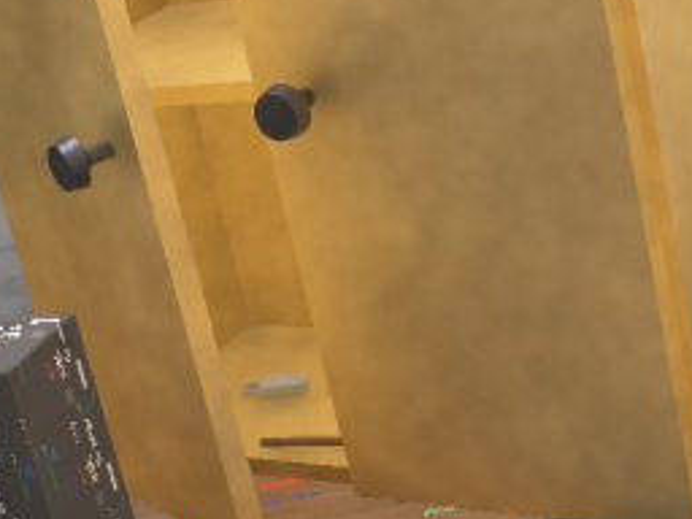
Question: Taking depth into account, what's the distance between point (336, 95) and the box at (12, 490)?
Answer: 24.1cm

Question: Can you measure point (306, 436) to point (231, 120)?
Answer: 22.2cm

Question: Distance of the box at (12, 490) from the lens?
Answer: 84.0cm

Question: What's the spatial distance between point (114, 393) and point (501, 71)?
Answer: 30.1cm

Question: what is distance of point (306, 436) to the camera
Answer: 104.2cm

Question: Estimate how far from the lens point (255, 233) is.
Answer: 118.0cm

